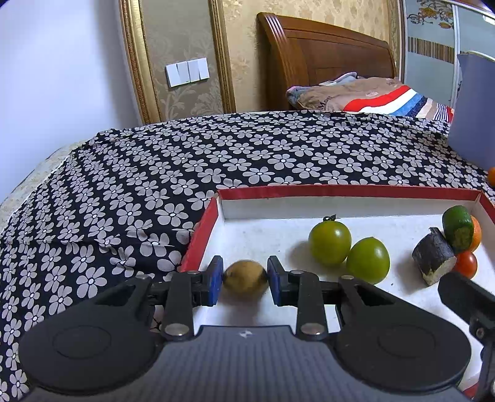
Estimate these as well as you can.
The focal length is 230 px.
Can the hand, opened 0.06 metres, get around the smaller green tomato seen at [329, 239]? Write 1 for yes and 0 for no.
1
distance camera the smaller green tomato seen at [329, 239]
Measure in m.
roughly 0.159 metres
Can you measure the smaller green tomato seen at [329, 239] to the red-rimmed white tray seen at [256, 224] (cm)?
roughly 7.5 centimetres
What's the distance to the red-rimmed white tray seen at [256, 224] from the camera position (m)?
roughly 0.214 metres
